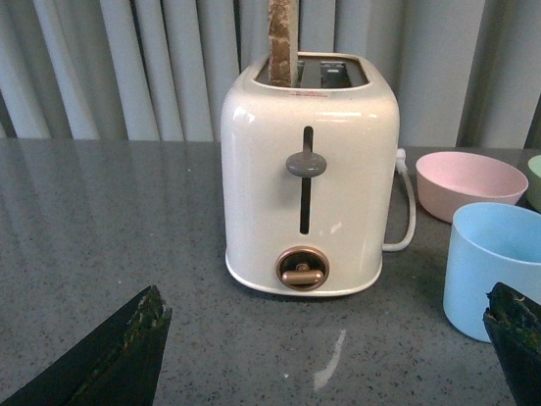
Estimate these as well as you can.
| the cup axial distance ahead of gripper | 168 mm |
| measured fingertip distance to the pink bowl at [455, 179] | 443 mm |
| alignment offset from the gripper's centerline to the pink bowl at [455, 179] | right: 207 mm, then down: 145 mm |
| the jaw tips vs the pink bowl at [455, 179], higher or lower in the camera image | lower |
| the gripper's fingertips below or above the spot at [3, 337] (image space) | above |
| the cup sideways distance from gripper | right: 162 mm |
